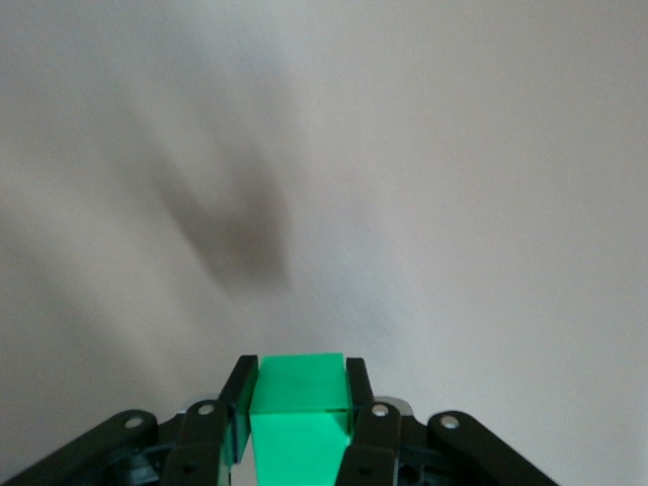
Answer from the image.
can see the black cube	N.
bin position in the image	Not in the image.
